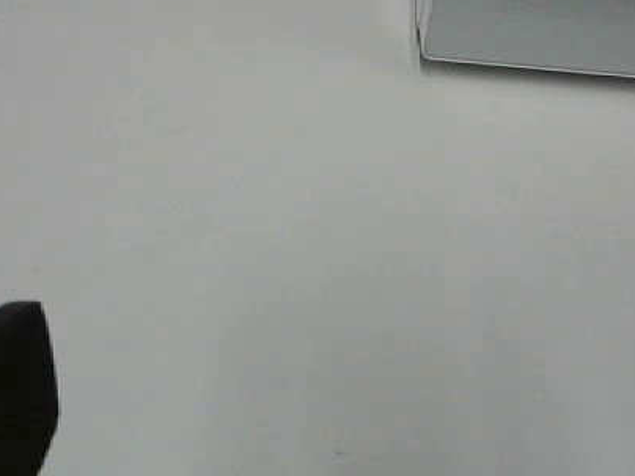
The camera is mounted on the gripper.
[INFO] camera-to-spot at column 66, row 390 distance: 0.371 meters
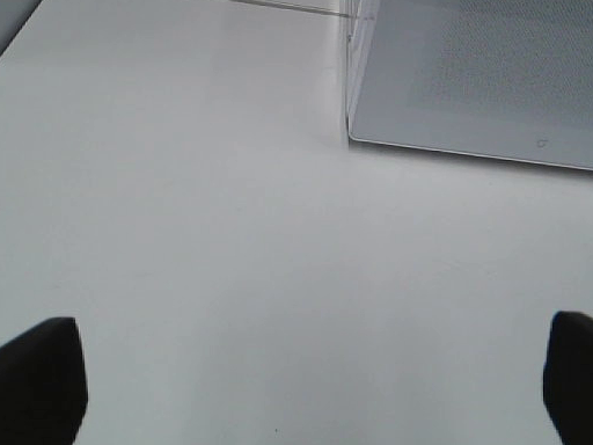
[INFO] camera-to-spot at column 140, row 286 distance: 0.402 meters
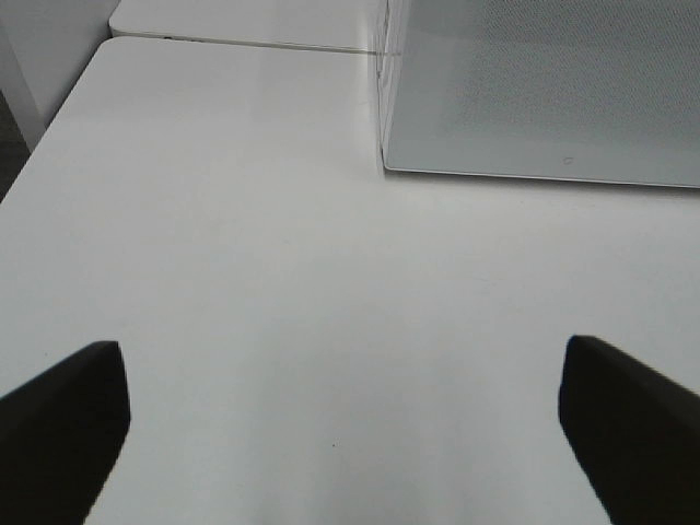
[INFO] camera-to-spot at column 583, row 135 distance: 0.523 meters
